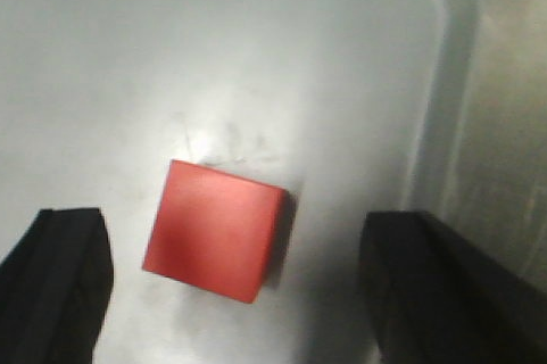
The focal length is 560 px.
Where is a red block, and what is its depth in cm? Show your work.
Location: (214, 232)
Edge pixels: (157, 216), (271, 247)
Apparent size = √((271 − 157)² + (247 − 216)²) = 118 px
Actual size ≈ 3.7 cm
Distance = focal length × actual size ÷ apparent size = 560 × 3.7 ÷ 118 = 17.6 cm
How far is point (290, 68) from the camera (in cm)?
21.7
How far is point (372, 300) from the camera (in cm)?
10.6
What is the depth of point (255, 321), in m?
0.204
